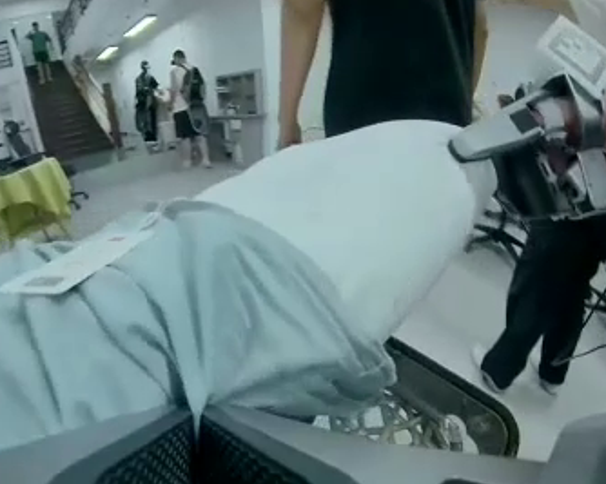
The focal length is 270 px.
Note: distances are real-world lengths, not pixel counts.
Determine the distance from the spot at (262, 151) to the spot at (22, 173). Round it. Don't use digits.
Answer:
three hundred sixteen centimetres
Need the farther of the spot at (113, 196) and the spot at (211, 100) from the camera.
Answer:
the spot at (211, 100)
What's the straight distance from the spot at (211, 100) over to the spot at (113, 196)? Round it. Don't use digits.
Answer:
two hundred thirty-six centimetres
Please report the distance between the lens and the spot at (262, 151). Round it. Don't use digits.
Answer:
three hundred ninety centimetres
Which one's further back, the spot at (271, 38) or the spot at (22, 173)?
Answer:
the spot at (271, 38)
